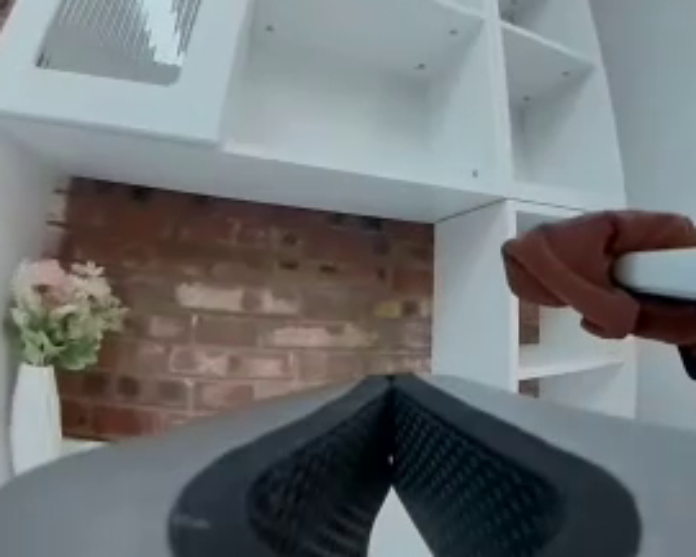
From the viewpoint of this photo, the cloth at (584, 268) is 0.232 meters away.
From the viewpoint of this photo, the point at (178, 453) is 0.078 meters away.
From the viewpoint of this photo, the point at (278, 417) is 0.094 meters away.
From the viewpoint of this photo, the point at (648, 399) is 0.873 meters away.
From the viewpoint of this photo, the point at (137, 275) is 0.668 meters away.
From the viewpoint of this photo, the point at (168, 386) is 0.681 meters away.
